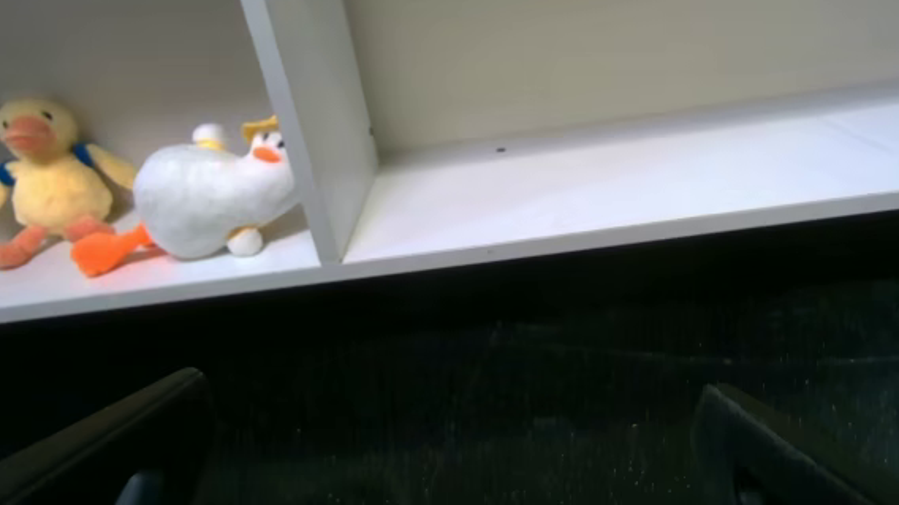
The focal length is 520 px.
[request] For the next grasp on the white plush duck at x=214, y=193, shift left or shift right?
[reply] Left.
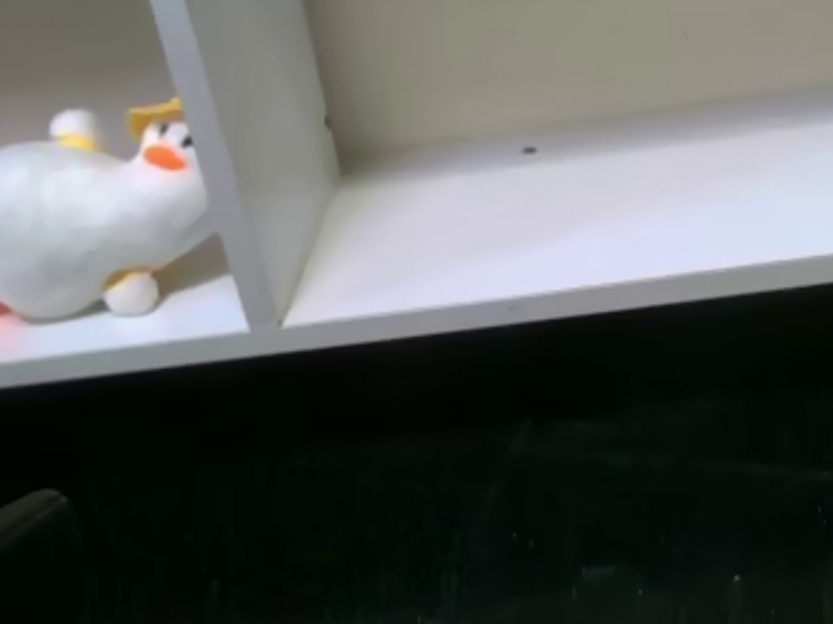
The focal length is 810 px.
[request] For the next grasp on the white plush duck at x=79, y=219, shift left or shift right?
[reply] Left.
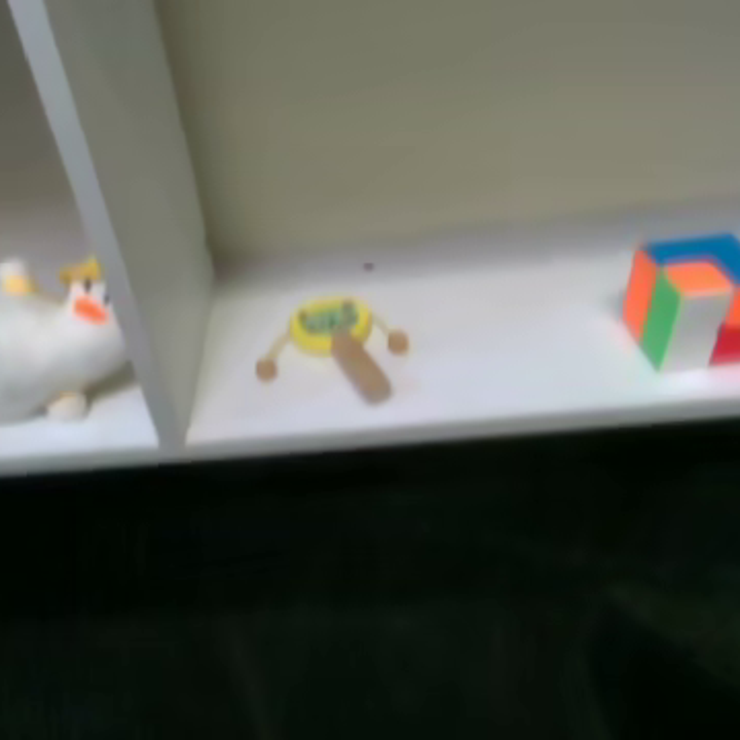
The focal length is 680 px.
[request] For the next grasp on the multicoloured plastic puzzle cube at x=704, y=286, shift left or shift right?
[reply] Right.
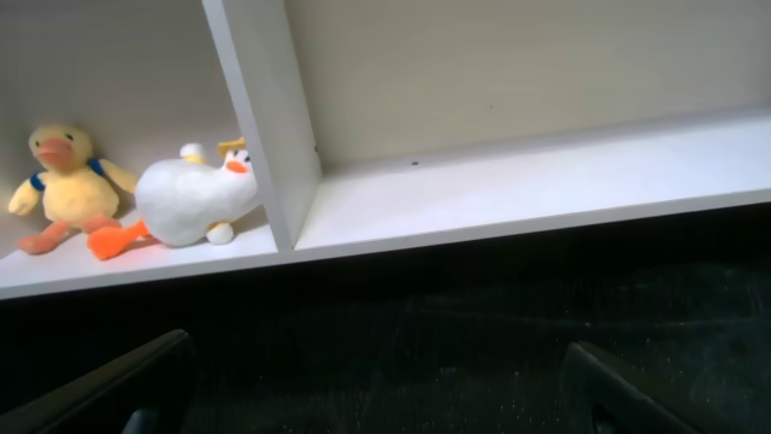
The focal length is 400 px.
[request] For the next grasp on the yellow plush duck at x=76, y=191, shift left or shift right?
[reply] Left.
